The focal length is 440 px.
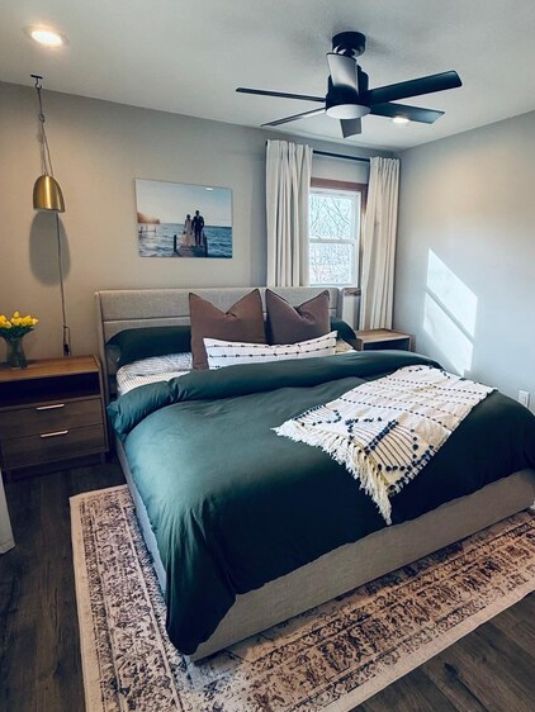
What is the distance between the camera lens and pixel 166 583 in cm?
166

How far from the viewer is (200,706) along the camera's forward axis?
1.54 meters

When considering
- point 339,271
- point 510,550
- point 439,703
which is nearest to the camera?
point 439,703

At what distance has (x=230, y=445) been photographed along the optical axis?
75.6 inches

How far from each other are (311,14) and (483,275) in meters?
2.55

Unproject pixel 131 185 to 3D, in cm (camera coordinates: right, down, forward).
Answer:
(-105, -135, 361)

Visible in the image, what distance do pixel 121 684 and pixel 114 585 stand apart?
53 cm

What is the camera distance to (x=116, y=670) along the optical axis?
5.53ft

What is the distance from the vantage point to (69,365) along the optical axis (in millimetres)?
3312

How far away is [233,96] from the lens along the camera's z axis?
10.5 feet

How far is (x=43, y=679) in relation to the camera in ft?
5.48

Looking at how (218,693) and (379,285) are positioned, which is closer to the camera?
(218,693)

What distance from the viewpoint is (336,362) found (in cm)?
283

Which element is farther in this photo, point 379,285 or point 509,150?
point 379,285

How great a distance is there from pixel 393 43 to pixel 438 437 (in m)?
2.09

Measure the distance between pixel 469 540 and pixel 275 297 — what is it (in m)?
2.28

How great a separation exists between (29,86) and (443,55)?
275 centimetres

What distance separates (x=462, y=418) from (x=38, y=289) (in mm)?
3087

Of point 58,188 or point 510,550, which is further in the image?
point 58,188

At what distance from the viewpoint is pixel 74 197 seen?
346 cm

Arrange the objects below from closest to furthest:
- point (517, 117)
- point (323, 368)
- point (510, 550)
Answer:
point (510, 550) → point (323, 368) → point (517, 117)

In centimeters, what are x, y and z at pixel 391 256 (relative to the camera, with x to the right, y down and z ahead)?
(137, -109, 467)

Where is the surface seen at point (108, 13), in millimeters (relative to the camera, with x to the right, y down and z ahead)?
(-737, -1634, 2187)
